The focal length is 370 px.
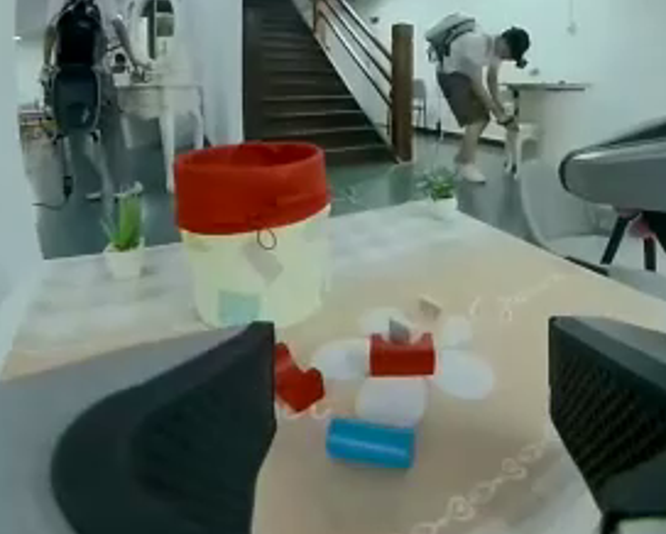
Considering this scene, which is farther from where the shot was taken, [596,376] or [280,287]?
[280,287]

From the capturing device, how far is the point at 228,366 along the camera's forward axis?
81mm

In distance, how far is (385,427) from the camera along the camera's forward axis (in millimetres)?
285

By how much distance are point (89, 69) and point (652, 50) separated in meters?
4.10

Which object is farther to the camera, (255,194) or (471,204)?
(471,204)

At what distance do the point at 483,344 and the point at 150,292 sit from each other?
1.417 ft

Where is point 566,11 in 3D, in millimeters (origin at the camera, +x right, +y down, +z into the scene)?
(2067, -2191, 2306)

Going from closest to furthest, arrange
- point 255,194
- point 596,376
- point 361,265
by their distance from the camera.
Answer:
point 596,376 → point 255,194 → point 361,265

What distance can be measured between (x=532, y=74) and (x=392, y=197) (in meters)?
2.10

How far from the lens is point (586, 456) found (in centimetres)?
7.1

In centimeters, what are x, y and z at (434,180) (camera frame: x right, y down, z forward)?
(19.8, -16.6, 69.4)

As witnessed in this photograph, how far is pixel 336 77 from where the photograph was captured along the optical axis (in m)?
3.82

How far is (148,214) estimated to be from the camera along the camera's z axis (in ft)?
7.54

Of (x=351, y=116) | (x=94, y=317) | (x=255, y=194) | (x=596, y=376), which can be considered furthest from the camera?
(x=351, y=116)

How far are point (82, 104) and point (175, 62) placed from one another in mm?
794

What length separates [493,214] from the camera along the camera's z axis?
2.06 m

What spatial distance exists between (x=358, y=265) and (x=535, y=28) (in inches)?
140.76

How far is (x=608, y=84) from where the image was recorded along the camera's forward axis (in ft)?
7.48

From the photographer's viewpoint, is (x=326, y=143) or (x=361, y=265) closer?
(x=361, y=265)

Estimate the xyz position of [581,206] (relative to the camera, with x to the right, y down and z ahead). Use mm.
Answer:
(815, -157, 1047)

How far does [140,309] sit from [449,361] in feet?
1.25

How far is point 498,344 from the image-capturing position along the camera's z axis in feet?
1.27

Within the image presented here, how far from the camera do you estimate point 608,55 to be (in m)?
2.17
